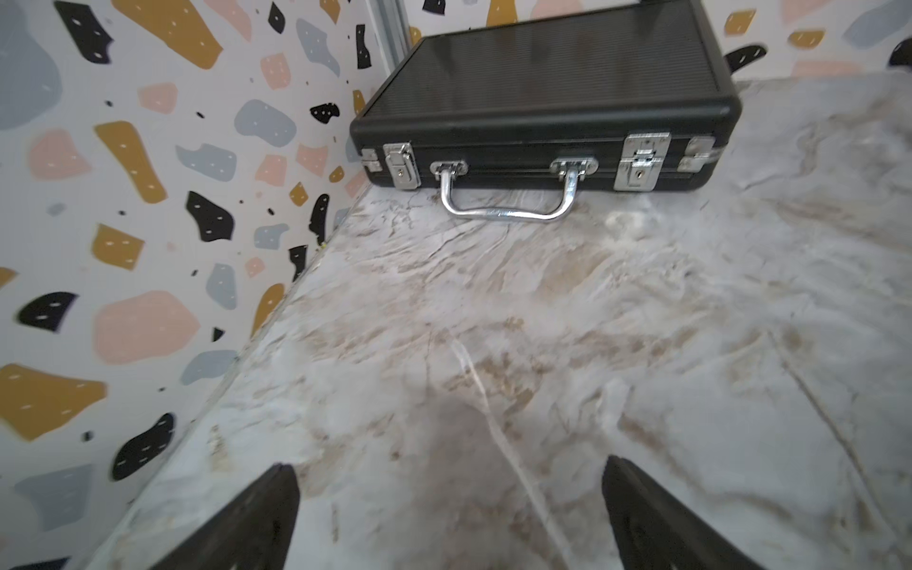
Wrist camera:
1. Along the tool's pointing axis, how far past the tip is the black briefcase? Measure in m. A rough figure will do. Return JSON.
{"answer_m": 0.22}
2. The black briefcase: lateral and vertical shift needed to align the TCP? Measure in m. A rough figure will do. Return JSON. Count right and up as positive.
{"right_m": 0.07, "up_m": 0.10}
